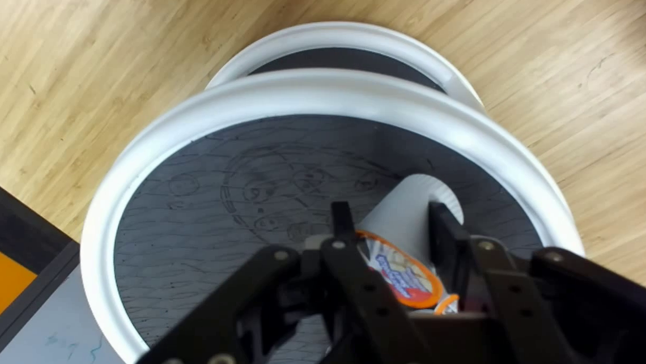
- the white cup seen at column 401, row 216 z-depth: 7 inches
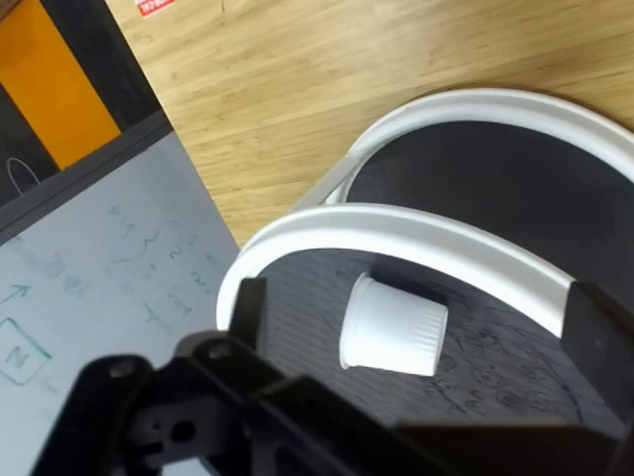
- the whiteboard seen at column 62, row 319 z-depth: 38 inches
